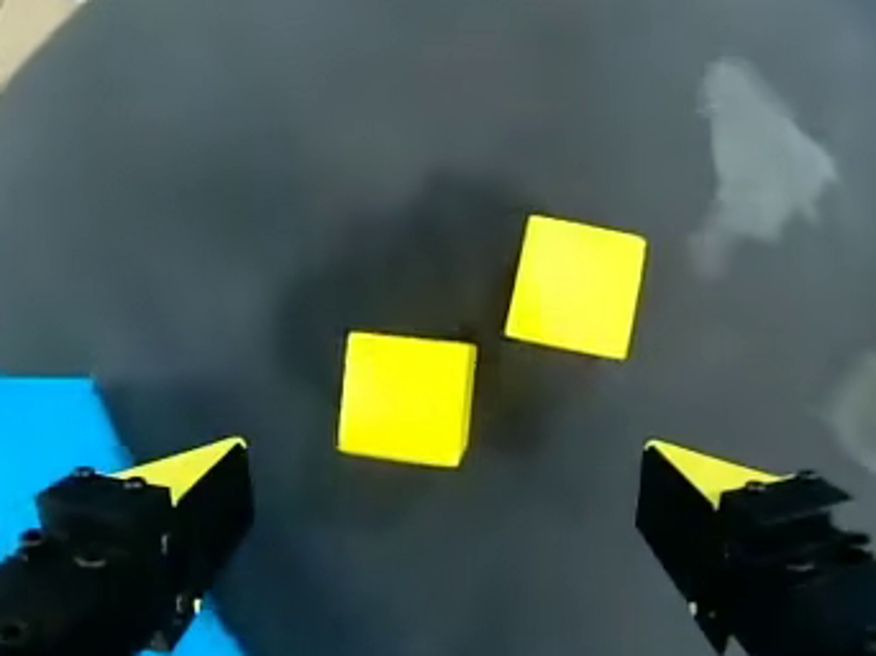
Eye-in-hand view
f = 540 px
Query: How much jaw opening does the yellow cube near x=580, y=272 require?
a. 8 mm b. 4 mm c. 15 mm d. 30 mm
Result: d
